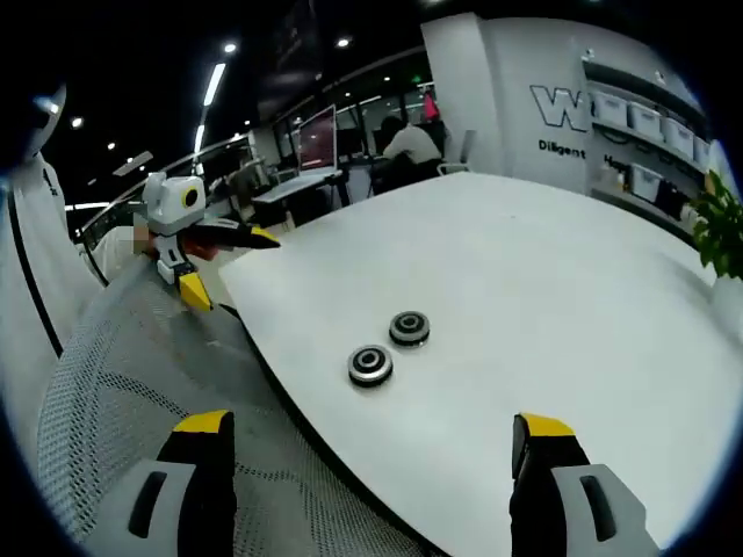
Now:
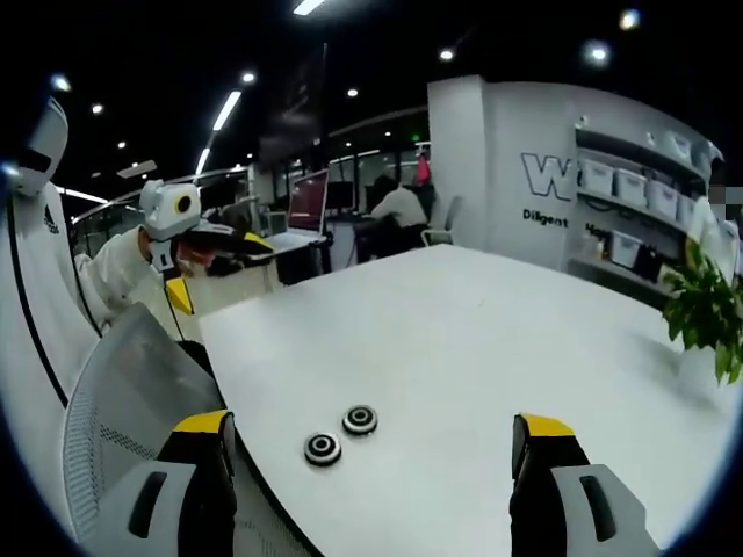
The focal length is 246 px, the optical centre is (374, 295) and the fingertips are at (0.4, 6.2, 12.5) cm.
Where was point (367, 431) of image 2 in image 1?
[418, 339]
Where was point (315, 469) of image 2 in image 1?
[362, 391]
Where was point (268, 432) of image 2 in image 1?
[304, 362]
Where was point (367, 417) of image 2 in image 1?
[418, 323]
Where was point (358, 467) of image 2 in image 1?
[409, 384]
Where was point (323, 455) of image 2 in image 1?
[371, 372]
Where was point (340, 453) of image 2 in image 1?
[391, 367]
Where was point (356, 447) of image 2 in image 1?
[407, 359]
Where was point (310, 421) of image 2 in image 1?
[351, 339]
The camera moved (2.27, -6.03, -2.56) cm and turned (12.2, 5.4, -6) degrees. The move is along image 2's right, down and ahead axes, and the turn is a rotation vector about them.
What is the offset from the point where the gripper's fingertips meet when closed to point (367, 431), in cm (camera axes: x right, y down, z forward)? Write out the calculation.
In image 1: (418, 339)
Lens distortion: too large to triangulate
Depth ≈ 25.8 cm
Right of the camera ≈ -0.8 cm
Down from the camera ≈ 15.9 cm
From the fingertips = (right, down, depth) − fingertips = (-0.8, 15.9, 25.8) − (0.4, 6.2, 12.5) = (-1.2, 9.7, 13.3) cm
Would the fingertips close on that exact spot? no
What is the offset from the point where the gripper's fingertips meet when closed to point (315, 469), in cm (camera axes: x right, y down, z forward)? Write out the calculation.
In image 1: (362, 391)
Lens distortion: too large to triangulate
Depth ≈ 21.8 cm
Right of the camera ≈ -6.6 cm
Down from the camera ≈ 19.3 cm
From the fingertips = (right, down, depth) − fingertips = (-6.6, 19.3, 21.8) − (0.4, 6.2, 12.5) = (-7.0, 13.1, 9.3) cm
Would the fingertips close on that exact spot? no
